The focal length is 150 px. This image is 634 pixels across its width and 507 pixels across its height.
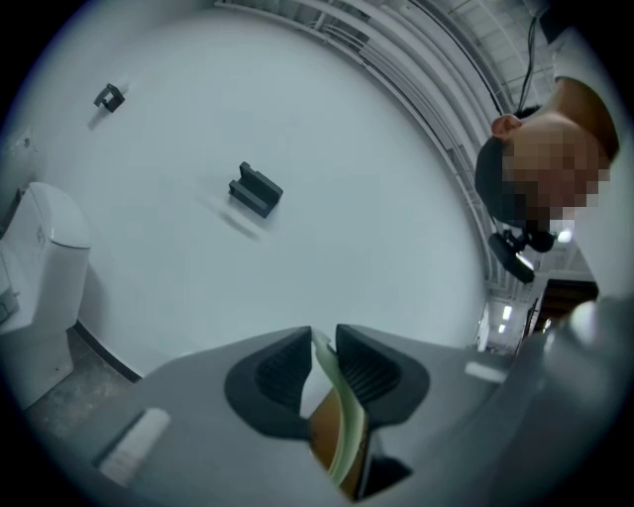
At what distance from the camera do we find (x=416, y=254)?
2.860 feet

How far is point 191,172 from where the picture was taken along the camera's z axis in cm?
41.5

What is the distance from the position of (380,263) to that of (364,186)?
40.9 centimetres

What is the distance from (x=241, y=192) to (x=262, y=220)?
13.0 centimetres

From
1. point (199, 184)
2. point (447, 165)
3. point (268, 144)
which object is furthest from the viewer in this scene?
point (447, 165)

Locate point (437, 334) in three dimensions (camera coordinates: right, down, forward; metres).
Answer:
(1.091, 0.754, 1.077)

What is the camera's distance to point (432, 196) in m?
0.976

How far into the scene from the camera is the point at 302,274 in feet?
1.939

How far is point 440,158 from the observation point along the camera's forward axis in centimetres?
108.3

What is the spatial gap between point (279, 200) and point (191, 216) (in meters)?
0.335

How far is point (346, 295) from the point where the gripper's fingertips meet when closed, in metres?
0.589

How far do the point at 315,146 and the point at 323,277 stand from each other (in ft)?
1.978

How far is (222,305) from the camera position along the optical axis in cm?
47.4

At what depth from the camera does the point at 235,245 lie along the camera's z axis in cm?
49.5

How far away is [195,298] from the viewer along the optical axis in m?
0.436

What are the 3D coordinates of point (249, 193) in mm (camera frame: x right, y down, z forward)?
(-232, -196, 439)

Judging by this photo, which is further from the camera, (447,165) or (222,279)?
(447,165)

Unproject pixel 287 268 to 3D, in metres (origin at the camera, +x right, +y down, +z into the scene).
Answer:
(-0.127, 0.059, 0.569)

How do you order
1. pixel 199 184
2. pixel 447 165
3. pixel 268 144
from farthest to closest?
pixel 447 165 > pixel 268 144 > pixel 199 184

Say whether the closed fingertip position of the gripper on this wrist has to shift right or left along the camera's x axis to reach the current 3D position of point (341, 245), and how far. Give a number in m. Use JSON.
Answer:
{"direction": "right", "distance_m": 0.085}

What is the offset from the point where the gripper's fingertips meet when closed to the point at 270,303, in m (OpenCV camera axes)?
(-0.199, 0.140, 0.435)

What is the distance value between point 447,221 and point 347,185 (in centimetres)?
109.3

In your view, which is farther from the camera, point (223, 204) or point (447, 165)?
point (447, 165)

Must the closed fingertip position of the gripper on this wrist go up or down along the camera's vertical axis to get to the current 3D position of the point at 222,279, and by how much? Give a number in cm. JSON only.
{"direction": "down", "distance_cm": 4.1}

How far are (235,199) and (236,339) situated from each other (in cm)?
53.7

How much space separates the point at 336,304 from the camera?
65.2cm

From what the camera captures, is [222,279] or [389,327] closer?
[222,279]
